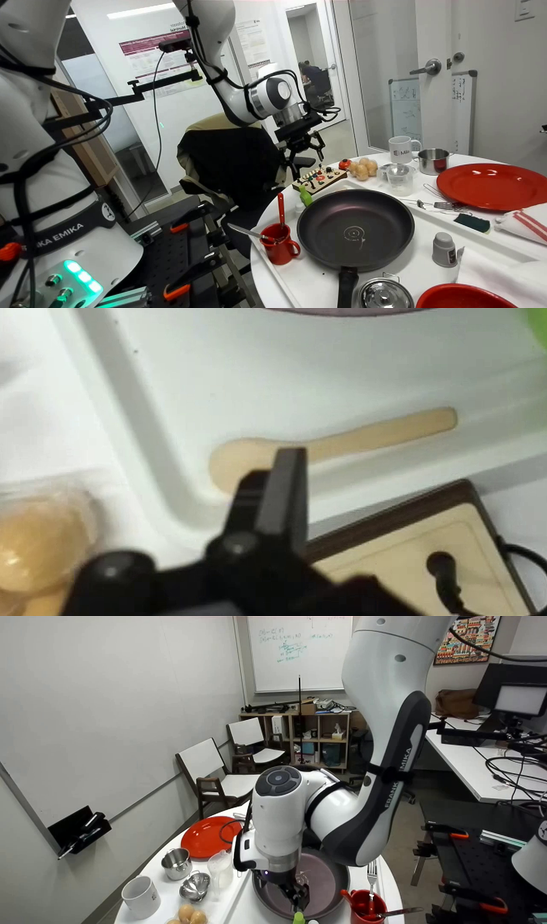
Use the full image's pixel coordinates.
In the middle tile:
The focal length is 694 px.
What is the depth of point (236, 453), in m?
0.35
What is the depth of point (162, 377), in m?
0.35
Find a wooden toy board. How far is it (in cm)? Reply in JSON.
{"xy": [409, 553], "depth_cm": 32.4}
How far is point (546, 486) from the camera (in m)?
0.33
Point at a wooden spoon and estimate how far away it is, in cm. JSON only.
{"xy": [333, 441], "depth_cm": 34.3}
